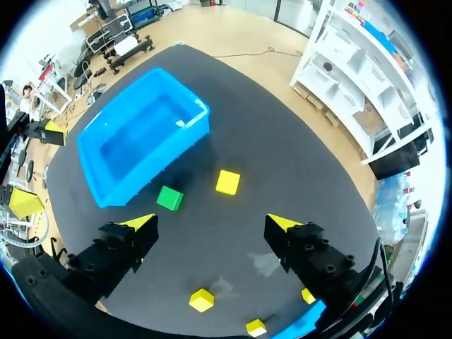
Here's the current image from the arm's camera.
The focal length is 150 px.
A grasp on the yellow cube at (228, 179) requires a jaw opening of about 3 cm.
